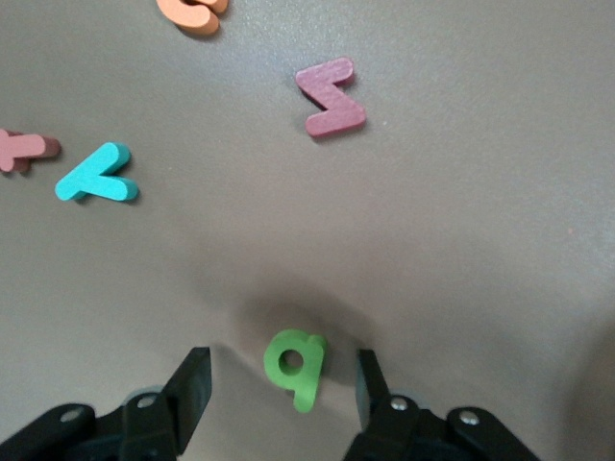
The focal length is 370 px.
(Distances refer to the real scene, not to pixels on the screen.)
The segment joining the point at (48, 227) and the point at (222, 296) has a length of three inches.
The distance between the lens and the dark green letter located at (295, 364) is six inches.
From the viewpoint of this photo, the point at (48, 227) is seven inches away.
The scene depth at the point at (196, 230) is six inches.
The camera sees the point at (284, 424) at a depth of seven inches.
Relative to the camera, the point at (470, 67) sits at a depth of five inches.
